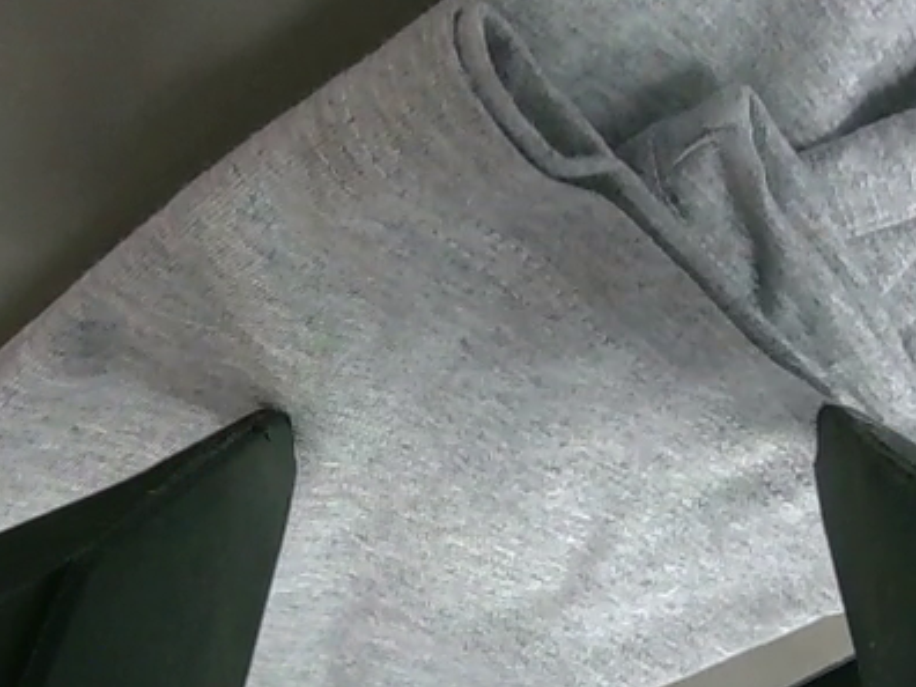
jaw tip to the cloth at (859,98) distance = 2.7 inches.
